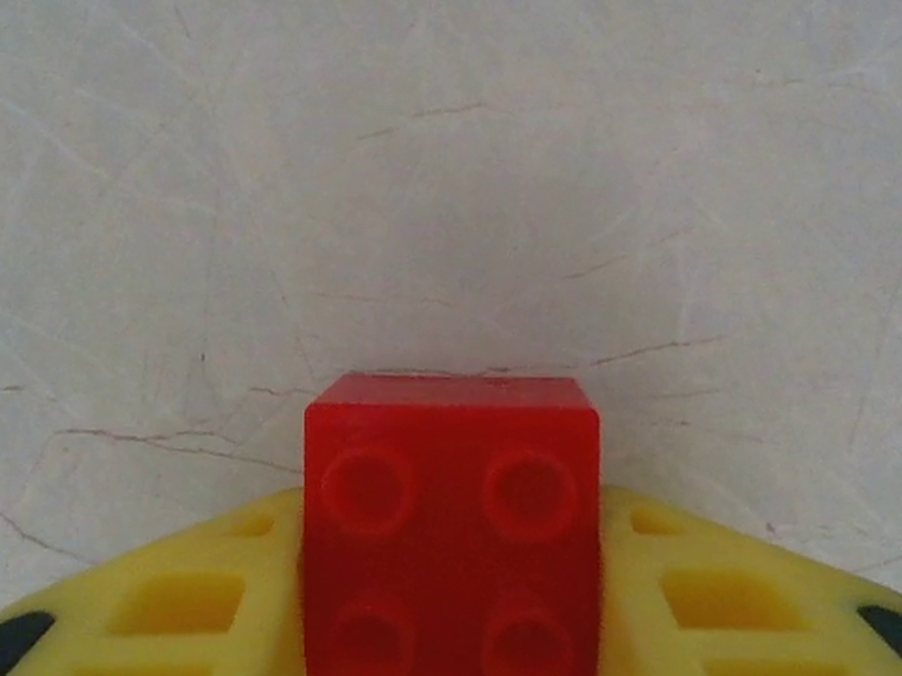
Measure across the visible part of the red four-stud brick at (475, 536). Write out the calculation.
Actual size: about 3.0 cm
Edges: (303, 534), (598, 539)
Size in the image = sqrt((598 - 303)^2 + (539 - 534)^2) = 295 px
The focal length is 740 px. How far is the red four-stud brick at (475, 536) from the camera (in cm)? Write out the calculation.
Depth = focal length * actual size / size in the image = 740 * 3.0 / 295 = 7.5 cm
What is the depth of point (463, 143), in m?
0.097
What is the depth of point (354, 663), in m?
0.075
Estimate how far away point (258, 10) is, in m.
0.099
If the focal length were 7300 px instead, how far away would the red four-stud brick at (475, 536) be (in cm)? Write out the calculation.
Depth = focal length * actual size / size in the image = 7300 * 3.0 / 295 = 74.2 cm
